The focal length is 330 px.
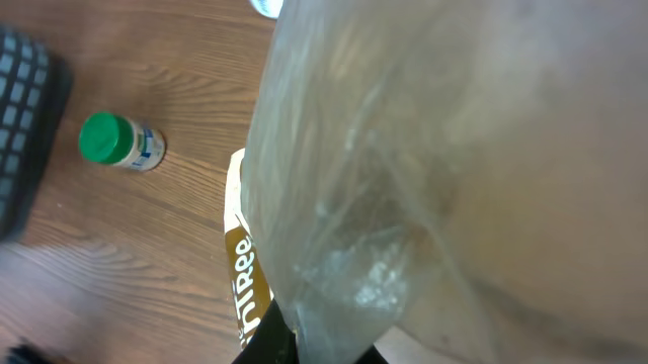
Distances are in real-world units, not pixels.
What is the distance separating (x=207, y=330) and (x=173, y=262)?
104 mm

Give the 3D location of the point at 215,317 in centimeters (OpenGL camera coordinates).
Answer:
(-14.0, -18.2, -43.3)

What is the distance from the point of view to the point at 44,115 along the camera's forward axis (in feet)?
1.74

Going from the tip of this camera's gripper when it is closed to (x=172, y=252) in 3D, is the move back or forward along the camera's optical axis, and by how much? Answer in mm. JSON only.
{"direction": "forward", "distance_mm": 369}

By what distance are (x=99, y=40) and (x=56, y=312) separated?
0.45 m

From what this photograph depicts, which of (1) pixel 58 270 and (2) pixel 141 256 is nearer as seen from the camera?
(2) pixel 141 256

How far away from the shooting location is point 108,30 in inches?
21.69

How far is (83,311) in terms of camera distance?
500 millimetres

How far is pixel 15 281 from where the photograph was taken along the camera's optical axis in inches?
21.66

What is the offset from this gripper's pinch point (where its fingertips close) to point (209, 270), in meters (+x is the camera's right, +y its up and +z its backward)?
(-0.151, -0.087, -0.349)

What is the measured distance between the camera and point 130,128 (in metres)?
0.42

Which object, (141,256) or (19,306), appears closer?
(141,256)

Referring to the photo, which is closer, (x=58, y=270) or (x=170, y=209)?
(x=170, y=209)

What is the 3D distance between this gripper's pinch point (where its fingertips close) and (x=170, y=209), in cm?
43.6

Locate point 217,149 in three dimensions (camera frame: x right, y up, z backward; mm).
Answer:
(-146, 44, -462)

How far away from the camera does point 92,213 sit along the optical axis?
516mm

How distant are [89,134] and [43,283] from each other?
0.30 metres

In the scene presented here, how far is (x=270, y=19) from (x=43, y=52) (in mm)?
379

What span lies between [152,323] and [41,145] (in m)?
0.35

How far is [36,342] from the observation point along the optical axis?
1.710ft

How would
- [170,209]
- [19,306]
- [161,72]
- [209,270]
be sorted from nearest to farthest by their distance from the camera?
[209,270] → [170,209] → [161,72] → [19,306]

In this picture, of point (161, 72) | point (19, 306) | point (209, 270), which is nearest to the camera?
point (209, 270)

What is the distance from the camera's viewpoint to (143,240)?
1.581 feet

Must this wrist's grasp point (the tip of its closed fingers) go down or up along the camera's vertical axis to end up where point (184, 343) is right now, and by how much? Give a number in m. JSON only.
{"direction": "down", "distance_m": 0.186}

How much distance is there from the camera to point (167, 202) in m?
0.48

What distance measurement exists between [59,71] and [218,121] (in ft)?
1.02

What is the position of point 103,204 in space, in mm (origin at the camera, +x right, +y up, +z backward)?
(-341, -38, -512)
